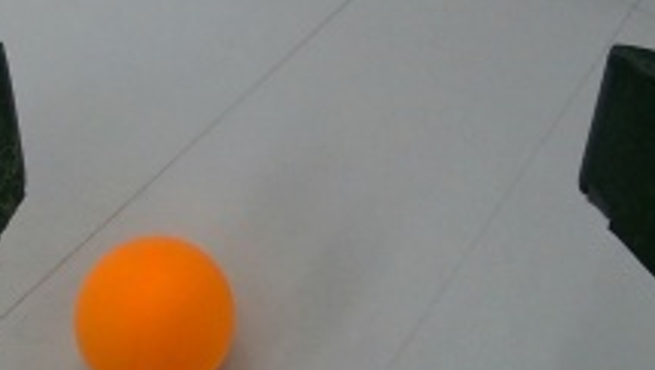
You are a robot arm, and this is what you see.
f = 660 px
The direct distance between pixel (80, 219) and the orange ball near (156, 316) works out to 6.3 centimetres.
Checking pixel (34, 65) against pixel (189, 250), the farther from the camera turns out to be pixel (34, 65).
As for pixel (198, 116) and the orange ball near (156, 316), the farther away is pixel (198, 116).
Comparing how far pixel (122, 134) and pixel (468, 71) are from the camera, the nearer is pixel (122, 134).
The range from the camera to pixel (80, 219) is 19.7 centimetres.
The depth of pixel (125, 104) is 22.2 centimetres.
